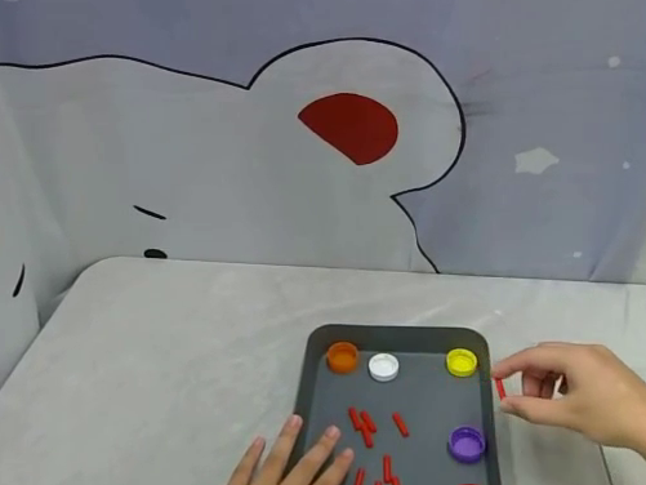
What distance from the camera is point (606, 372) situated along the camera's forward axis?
479 mm

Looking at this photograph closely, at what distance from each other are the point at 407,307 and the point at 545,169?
0.774 ft

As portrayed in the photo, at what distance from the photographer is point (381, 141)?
67.3 centimetres

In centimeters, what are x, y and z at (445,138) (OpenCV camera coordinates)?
(12.6, -11.8, 63.8)

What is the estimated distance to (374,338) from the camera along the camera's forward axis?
0.706 meters

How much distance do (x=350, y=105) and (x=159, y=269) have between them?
1.201ft

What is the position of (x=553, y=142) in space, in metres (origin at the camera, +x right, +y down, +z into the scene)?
(0.242, -0.116, 0.647)

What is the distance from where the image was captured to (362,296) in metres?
0.778

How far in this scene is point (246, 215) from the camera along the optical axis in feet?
2.561

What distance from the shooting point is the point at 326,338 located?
702mm

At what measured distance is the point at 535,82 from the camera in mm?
603

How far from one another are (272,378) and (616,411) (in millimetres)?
359

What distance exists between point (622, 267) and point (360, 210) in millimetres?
322

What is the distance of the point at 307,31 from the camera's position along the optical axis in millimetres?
592

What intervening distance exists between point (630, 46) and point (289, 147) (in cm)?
36.5

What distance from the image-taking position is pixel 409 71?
603mm

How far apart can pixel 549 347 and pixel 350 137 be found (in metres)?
0.310

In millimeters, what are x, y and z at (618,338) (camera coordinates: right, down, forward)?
(323, 115, 696)
